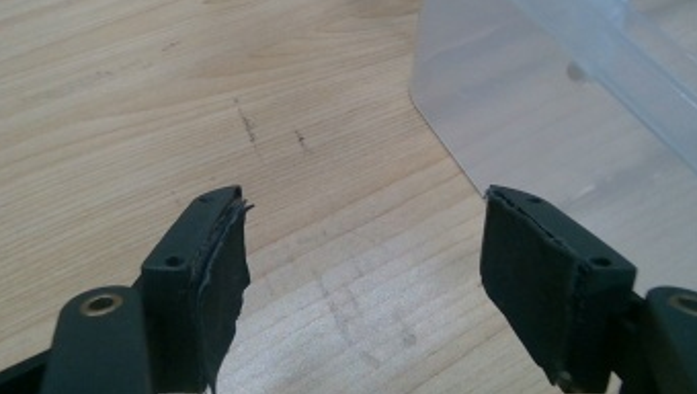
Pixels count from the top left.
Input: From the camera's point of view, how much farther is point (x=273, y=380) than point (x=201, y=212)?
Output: About 75mm further away.
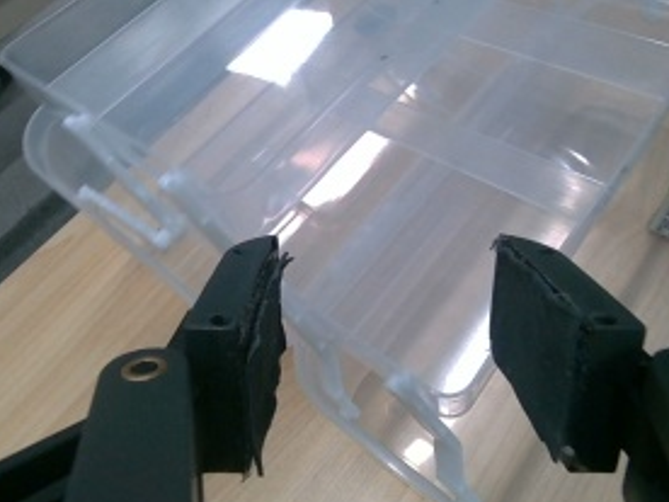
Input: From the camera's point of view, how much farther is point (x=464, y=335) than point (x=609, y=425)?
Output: About 248mm further away.
